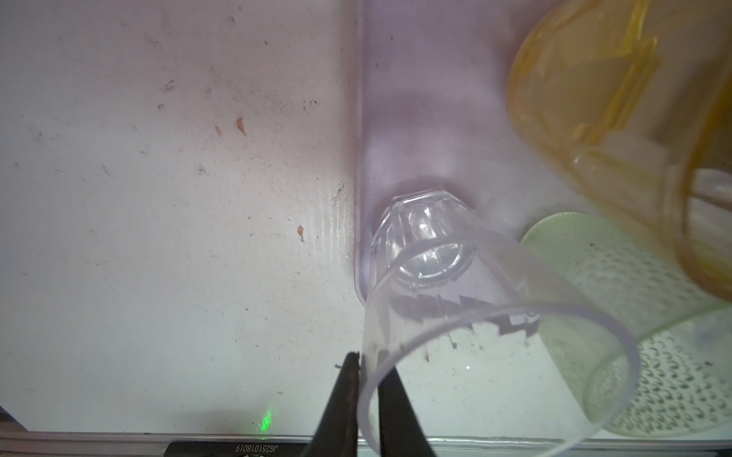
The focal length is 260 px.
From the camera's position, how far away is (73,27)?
112 mm

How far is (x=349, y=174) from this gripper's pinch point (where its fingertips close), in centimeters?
8.8

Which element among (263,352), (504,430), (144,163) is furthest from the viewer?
(504,430)

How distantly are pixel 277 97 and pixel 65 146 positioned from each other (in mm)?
118

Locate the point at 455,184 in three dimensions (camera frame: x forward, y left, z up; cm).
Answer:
(14.0, -4.8, 2.1)

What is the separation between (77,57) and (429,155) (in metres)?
0.170

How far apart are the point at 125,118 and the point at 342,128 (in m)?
0.109

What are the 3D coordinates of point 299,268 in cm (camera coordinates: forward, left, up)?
(16.9, 4.5, -2.7)

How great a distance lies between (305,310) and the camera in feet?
0.611

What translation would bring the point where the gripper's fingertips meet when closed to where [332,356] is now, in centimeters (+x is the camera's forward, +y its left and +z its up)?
(11.5, 2.9, -5.1)

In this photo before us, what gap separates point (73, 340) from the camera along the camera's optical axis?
205 millimetres

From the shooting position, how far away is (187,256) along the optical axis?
166 millimetres

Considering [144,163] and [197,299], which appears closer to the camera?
[144,163]

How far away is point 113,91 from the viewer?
123mm

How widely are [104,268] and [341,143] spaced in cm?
18.1

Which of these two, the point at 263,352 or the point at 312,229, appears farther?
the point at 263,352

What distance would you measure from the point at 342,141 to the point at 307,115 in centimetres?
2.1

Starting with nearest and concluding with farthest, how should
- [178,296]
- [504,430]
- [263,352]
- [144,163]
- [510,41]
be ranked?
[510,41] < [144,163] < [178,296] < [263,352] < [504,430]

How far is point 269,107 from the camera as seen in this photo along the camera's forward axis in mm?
125

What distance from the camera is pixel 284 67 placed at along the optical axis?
0.384ft

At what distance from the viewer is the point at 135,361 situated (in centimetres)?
21.6

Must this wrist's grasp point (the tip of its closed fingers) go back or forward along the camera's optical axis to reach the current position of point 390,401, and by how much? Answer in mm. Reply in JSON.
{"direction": "back", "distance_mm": 24}

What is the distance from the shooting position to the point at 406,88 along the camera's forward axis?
0.390ft

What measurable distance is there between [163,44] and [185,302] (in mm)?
152

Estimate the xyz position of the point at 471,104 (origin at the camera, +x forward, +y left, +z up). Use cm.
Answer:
(12.2, -5.0, 5.4)

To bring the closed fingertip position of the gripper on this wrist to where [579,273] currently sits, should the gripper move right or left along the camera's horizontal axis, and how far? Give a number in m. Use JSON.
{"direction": "right", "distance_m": 0.090}

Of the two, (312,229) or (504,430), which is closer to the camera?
(312,229)
